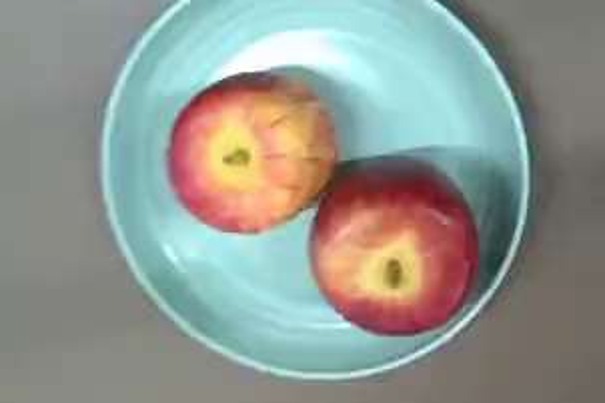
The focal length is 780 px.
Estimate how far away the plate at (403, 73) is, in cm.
36.3
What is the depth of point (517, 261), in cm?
38.6
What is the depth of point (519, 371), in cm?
40.1
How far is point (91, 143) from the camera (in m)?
0.391
